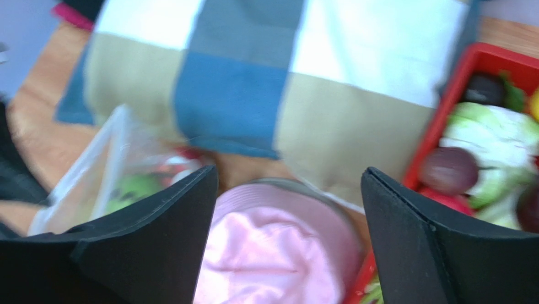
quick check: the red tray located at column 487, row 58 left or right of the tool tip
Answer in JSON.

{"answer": "right"}

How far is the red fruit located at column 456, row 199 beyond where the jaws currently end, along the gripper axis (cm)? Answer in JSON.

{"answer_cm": 8.5}

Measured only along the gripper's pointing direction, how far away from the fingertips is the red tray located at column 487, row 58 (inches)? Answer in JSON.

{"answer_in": 9.9}

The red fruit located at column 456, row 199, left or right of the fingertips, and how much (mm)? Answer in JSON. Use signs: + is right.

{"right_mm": 200}

